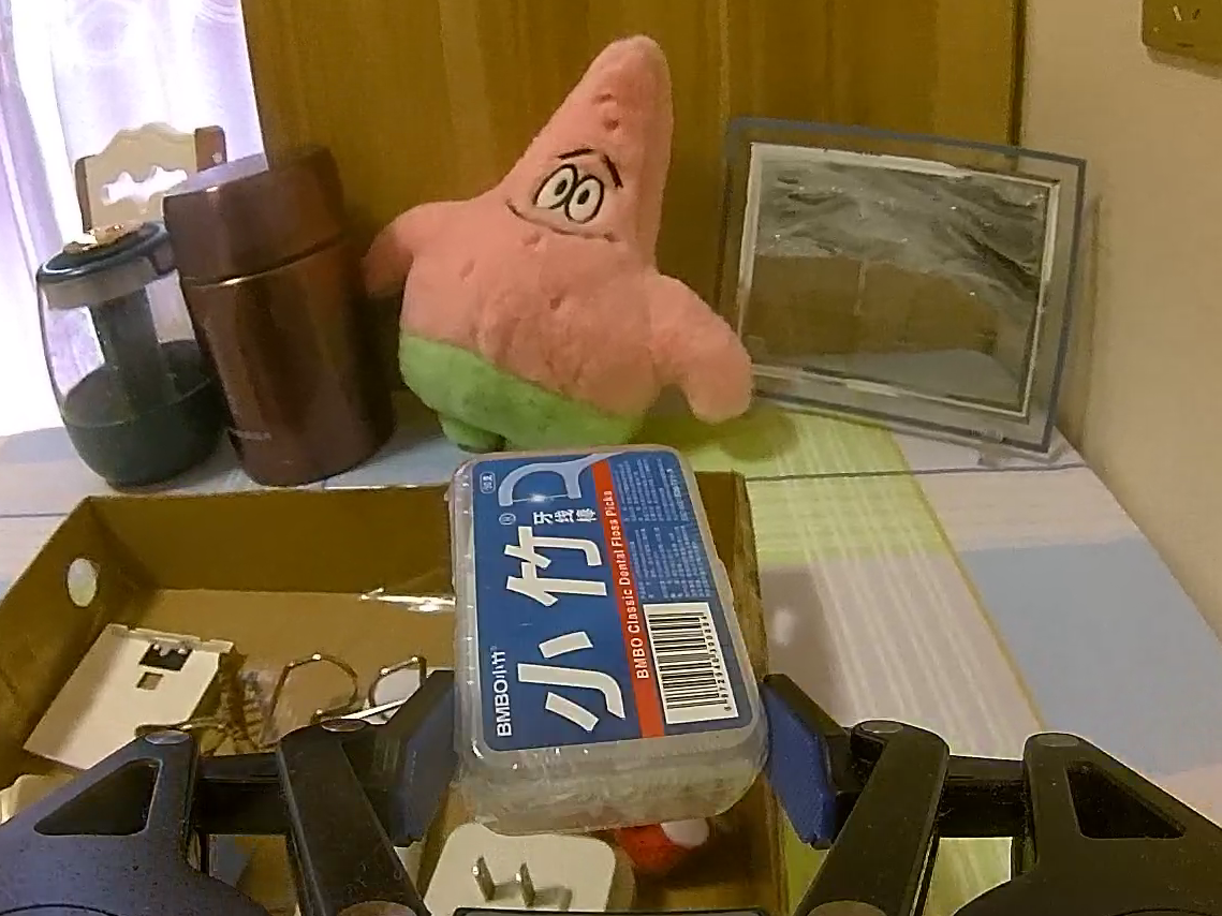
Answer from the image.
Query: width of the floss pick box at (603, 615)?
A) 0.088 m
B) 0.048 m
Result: B
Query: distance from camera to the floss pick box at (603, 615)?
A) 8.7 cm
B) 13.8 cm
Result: B
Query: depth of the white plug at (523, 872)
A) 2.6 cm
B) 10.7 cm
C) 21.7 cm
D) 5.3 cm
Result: C
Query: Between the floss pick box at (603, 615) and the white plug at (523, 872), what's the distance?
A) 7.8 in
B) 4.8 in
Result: B
